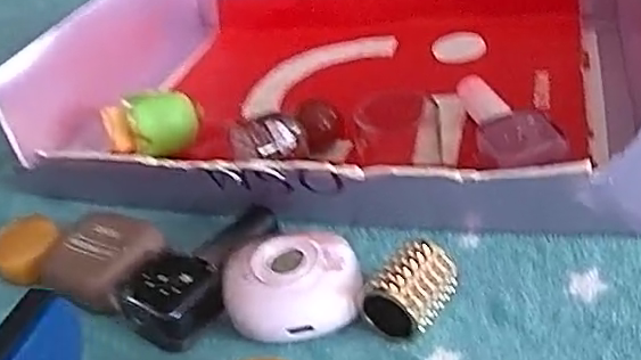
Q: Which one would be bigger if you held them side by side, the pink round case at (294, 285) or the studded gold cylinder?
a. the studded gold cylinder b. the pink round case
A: b
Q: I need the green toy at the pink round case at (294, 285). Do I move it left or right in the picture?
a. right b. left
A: a
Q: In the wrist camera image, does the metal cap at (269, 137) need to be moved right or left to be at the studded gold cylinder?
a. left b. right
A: b
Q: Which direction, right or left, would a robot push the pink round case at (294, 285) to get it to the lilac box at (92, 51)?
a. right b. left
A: b
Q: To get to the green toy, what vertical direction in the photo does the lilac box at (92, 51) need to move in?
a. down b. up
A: a
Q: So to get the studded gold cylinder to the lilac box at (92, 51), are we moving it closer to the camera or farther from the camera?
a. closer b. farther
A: b
